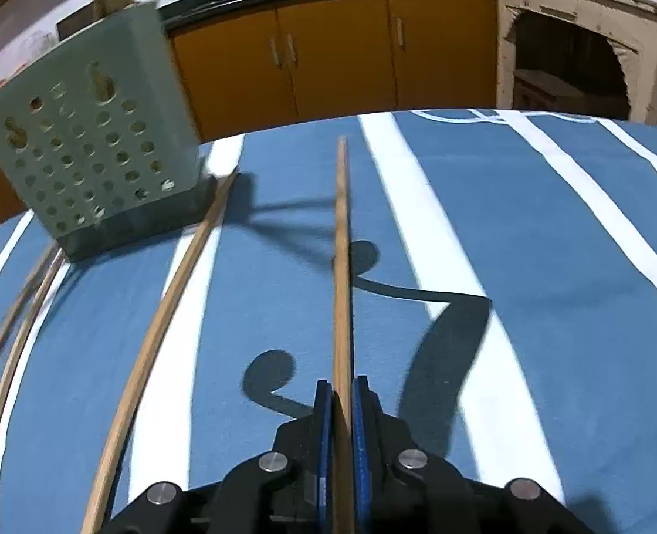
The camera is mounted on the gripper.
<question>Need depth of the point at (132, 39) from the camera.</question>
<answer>about 137 mm</answer>
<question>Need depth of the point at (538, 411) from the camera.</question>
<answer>about 111 mm</answer>
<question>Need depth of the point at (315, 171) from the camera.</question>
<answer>about 249 mm</answer>
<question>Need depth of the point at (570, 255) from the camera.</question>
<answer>about 163 mm</answer>
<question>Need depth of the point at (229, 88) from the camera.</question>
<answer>about 1198 mm</answer>
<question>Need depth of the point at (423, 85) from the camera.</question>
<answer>about 1239 mm</answer>
